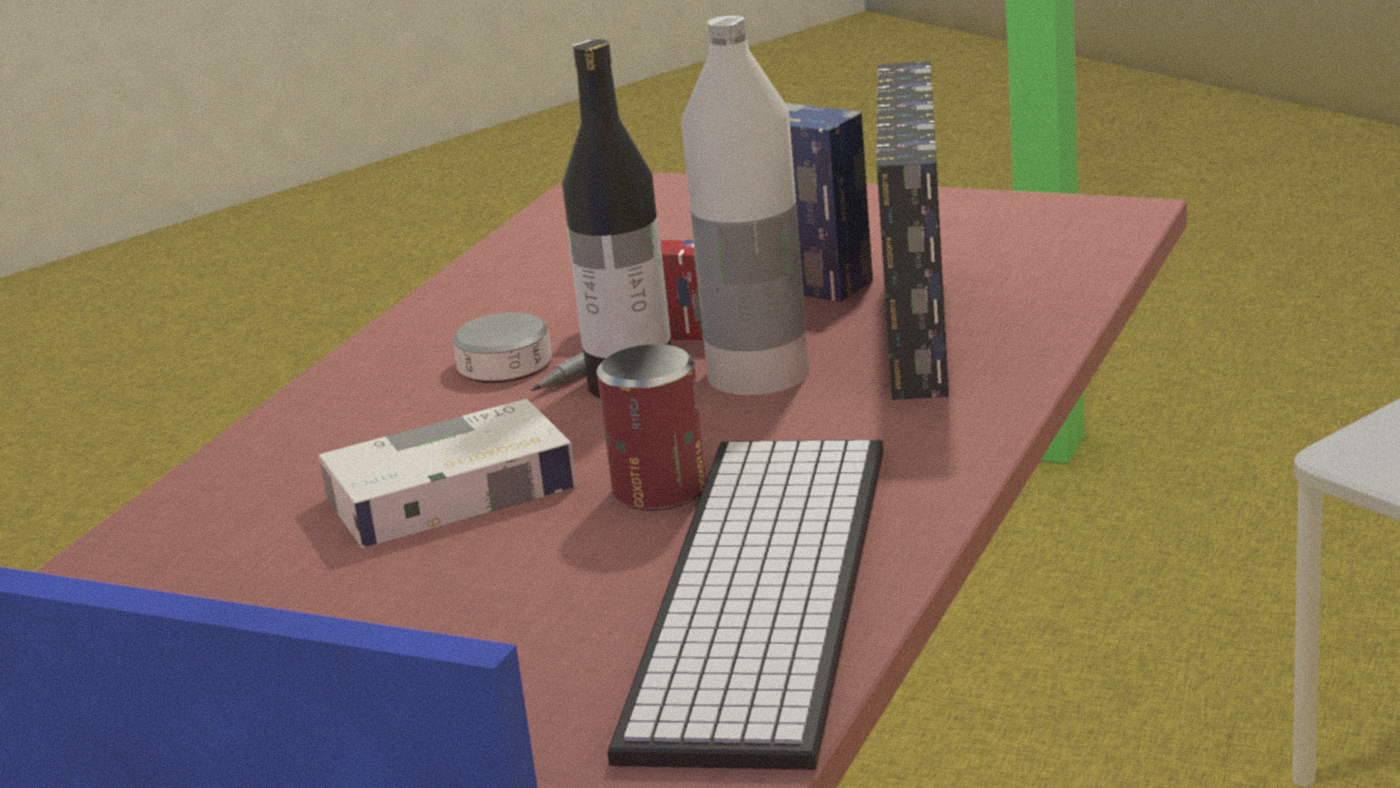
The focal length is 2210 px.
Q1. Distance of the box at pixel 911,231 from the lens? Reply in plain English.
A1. Roughly 1.76 m.

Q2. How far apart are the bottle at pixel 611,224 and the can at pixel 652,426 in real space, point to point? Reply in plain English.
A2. Just about 0.23 m.

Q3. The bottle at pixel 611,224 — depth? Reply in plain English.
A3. 1.81 m or so.

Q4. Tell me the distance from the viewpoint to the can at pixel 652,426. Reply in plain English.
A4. 1.65 m from the camera.

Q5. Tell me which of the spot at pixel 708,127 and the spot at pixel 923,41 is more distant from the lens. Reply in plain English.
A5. The spot at pixel 923,41, I'd say.

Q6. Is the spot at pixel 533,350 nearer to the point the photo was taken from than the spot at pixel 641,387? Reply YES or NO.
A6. NO

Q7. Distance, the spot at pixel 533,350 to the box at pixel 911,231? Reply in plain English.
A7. About 0.37 m.

